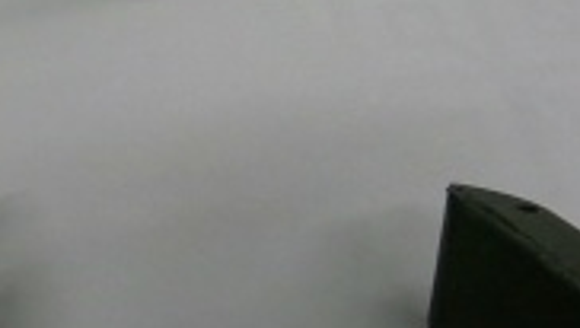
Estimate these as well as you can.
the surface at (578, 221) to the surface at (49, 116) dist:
9 centimetres
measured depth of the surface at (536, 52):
15 centimetres
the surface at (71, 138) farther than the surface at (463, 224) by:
3 centimetres
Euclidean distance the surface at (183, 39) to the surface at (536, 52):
7 centimetres
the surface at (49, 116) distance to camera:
12 centimetres
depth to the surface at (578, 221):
13 centimetres
